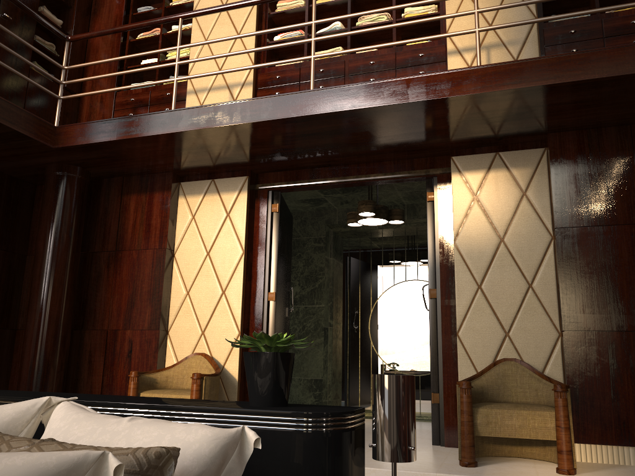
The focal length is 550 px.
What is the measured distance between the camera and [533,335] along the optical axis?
329 cm

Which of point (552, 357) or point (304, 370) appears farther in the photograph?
point (304, 370)

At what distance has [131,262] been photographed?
4.21 m

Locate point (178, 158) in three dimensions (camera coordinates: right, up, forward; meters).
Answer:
(-1.01, 0.58, 3.99)

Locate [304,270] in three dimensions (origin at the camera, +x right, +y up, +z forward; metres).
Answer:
(-0.13, -0.33, 5.57)

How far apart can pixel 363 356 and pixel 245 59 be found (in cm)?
303

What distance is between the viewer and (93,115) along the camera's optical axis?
4856 millimetres

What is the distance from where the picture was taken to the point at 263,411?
140 centimetres

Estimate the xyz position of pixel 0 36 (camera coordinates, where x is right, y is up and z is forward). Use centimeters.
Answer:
(-242, 154, 420)

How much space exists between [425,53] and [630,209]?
1.75m

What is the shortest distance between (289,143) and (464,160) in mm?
1164

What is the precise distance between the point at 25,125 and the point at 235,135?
1402 millimetres

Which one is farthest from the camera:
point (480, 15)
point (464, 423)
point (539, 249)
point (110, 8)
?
point (110, 8)

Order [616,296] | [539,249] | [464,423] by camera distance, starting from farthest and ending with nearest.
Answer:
[539,249], [616,296], [464,423]

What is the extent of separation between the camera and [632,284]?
3092 millimetres

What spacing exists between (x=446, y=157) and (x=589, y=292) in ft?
4.23

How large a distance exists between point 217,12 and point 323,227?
97.7 inches

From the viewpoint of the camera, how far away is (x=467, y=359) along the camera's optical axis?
11.1 ft

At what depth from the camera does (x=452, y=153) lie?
3727mm

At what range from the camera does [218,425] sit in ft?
4.70

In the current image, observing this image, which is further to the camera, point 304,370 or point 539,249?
point 304,370

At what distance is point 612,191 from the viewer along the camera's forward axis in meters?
3.24

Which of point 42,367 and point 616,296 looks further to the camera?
point 42,367
